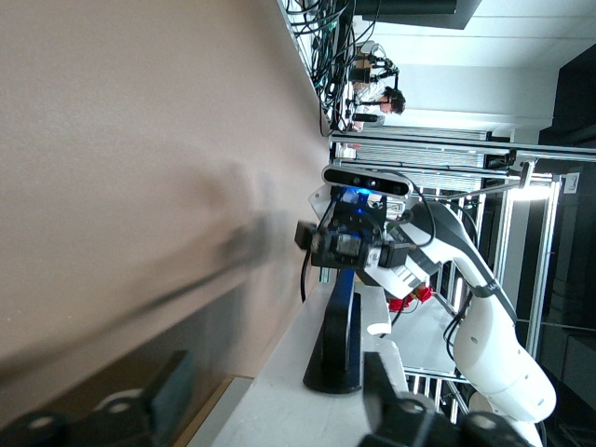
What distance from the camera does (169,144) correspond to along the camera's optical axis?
0.902ft

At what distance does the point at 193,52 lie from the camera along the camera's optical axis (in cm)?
29.5

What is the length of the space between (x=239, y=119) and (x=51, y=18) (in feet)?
0.870

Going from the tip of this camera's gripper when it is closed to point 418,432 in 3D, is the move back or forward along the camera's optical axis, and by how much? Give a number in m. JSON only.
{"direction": "back", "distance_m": 0.067}

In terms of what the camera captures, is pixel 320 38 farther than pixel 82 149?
Yes

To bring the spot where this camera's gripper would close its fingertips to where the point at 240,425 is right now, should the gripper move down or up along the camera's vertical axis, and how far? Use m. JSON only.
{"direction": "down", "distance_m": 0.030}

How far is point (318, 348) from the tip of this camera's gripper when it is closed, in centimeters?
8.2

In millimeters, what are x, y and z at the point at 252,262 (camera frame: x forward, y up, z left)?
(539, -52, 72)

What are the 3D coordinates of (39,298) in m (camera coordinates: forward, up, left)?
(0.170, -0.034, 0.125)

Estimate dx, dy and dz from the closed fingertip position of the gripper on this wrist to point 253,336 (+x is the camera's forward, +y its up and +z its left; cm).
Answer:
(42.5, -11.6, 6.7)

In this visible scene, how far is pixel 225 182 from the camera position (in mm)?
400

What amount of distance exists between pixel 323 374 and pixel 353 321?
0.074 m

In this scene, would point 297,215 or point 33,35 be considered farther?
point 297,215

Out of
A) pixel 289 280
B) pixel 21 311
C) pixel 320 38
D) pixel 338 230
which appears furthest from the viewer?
pixel 320 38

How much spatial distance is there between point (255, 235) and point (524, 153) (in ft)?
4.009

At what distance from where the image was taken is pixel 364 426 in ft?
0.546

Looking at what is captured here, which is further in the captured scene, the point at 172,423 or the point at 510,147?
the point at 510,147

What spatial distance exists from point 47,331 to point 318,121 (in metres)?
1.021

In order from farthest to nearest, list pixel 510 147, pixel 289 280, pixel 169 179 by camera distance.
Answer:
pixel 510 147 > pixel 289 280 > pixel 169 179

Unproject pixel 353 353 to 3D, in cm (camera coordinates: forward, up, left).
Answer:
(23.1, -8.1, -3.4)

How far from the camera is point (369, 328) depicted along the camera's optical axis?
0.972 ft

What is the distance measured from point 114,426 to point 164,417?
3.0cm

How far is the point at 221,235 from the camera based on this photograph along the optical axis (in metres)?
0.403

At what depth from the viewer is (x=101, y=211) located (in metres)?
0.207

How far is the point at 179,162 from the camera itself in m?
0.293

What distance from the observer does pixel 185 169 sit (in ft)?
0.999

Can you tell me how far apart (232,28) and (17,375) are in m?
0.350
